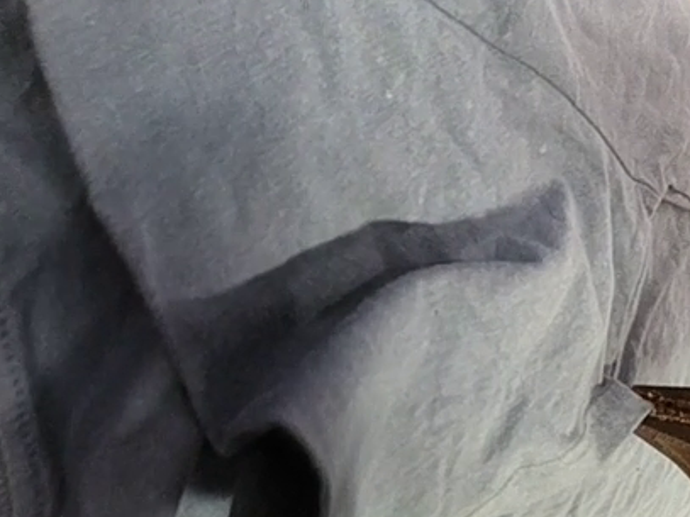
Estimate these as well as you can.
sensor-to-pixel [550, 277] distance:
16 centimetres
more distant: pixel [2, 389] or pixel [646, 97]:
pixel [646, 97]
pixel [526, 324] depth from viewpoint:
15 centimetres
